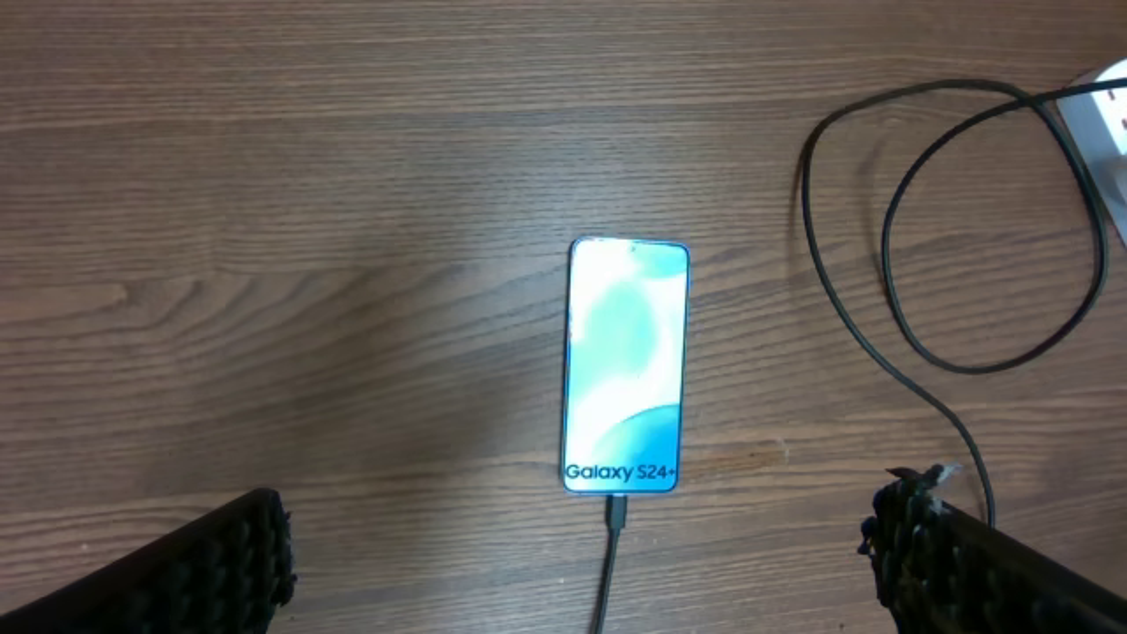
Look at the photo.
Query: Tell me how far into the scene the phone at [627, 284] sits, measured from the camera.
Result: about 353 mm
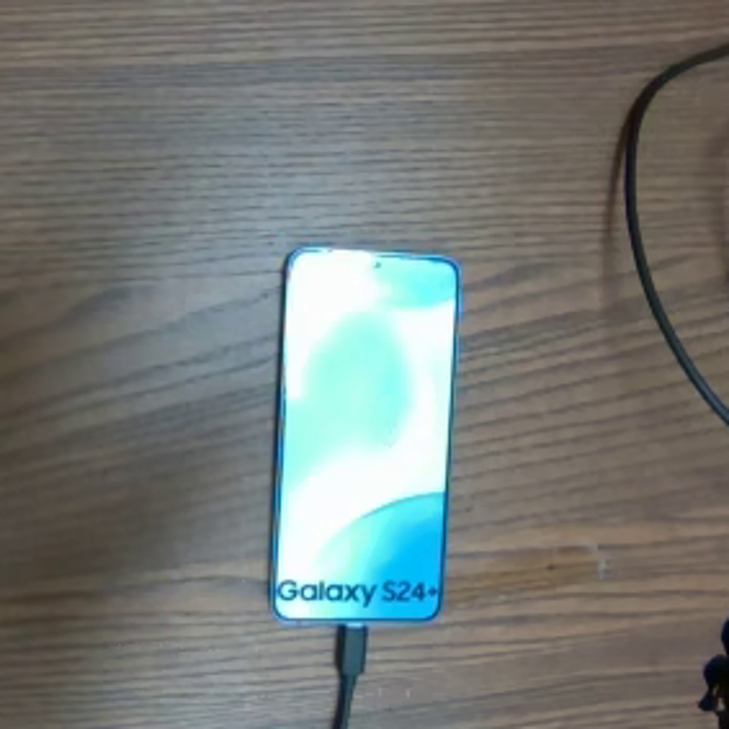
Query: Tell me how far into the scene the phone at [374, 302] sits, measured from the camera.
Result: about 353 mm
